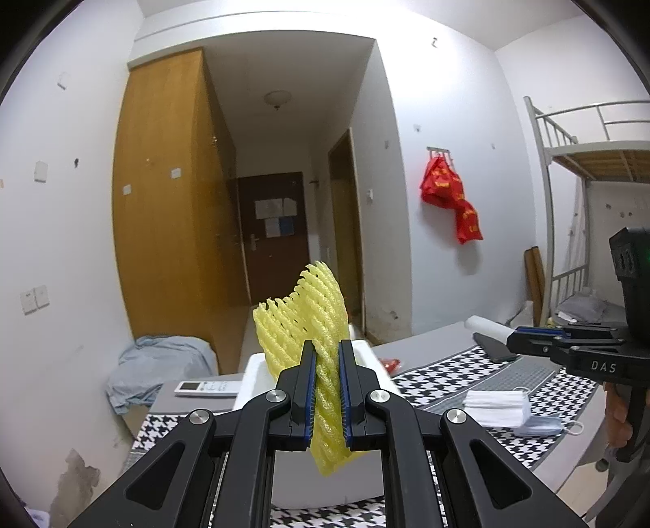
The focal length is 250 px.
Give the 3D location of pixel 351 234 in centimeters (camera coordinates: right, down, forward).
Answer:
(29.0, -57.6, 291.7)

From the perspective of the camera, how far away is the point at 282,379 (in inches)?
3.68

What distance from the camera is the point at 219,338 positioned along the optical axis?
1.573 metres

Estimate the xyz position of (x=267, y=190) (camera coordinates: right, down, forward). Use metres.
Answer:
(-0.951, -1.461, 3.704)

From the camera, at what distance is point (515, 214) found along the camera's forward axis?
5.545ft

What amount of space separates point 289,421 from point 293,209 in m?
4.004

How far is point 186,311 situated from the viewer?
1.340 m

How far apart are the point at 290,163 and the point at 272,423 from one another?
4173mm

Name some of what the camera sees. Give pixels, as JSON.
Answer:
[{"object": "yellow foam fruit net", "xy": [303, 321]}]

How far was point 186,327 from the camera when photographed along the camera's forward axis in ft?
4.453

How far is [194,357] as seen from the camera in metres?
1.182

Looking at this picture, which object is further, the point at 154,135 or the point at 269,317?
the point at 154,135

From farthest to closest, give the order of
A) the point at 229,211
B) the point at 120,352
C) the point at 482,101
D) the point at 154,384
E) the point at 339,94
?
the point at 229,211 > the point at 339,94 > the point at 482,101 > the point at 120,352 > the point at 154,384

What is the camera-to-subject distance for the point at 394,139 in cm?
141.1

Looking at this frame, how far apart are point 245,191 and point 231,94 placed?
6.113 feet

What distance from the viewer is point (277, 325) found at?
0.133 meters

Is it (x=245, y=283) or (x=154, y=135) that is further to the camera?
(x=245, y=283)

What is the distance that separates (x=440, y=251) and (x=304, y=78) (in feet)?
6.535
